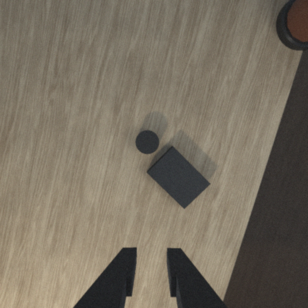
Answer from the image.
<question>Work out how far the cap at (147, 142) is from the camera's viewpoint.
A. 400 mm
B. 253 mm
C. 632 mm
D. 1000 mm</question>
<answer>A. 400 mm</answer>
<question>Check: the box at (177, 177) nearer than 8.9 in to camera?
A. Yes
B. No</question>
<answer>B. No</answer>
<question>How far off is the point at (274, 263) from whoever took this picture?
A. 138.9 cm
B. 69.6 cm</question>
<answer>A. 138.9 cm</answer>
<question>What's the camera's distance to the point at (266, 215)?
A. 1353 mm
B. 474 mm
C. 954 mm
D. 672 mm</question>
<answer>A. 1353 mm</answer>
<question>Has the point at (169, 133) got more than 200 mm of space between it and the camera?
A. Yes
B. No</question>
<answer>A. Yes</answer>
